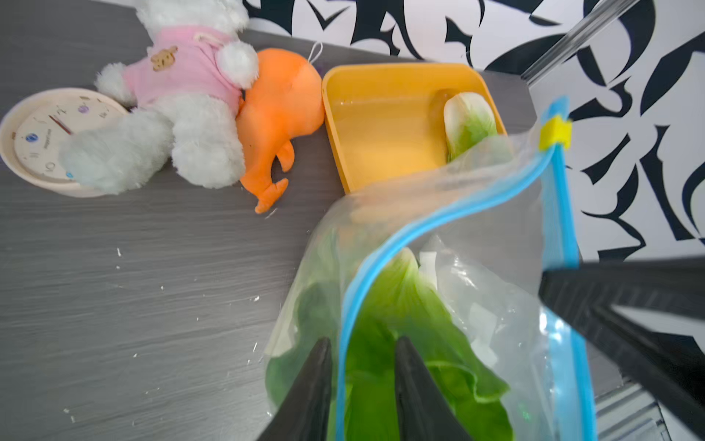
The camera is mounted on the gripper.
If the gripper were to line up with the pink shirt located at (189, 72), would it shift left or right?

Left.

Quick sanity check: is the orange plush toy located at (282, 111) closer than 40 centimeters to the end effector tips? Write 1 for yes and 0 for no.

1

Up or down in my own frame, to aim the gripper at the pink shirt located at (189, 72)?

Up.

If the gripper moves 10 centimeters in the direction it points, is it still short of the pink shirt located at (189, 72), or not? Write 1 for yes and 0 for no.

1

